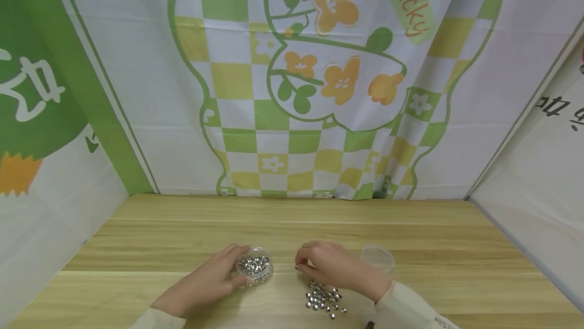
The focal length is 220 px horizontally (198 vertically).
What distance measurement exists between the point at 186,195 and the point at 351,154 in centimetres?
48.2

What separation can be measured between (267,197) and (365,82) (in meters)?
0.422

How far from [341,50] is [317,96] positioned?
97 mm

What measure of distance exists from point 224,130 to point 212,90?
0.313 feet

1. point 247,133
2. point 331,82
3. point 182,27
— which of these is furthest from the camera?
point 247,133

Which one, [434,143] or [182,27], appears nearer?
[182,27]

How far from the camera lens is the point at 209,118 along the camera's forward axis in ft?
1.543

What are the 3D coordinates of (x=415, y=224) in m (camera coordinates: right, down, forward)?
(0.311, 0.181, 0.599)

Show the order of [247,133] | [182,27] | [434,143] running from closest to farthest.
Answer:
[182,27], [247,133], [434,143]

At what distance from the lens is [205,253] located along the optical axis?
19.54 inches

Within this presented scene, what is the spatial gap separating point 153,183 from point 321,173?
46.1 centimetres

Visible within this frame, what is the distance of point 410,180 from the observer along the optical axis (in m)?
0.619

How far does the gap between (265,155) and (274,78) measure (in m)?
0.191

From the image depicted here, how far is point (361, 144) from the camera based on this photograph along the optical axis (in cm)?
53.9

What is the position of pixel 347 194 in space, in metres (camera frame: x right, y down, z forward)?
(0.143, 0.101, 0.662)

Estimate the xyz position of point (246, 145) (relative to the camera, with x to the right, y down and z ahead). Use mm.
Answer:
(-120, -47, 509)

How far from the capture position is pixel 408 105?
1.765 ft

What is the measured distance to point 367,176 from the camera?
602 mm

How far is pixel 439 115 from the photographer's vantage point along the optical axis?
0.504 metres

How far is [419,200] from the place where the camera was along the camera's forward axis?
2.227 ft

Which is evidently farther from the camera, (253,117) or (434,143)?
(434,143)

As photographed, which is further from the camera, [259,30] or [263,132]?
[263,132]

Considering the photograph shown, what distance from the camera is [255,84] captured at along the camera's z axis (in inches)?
17.18
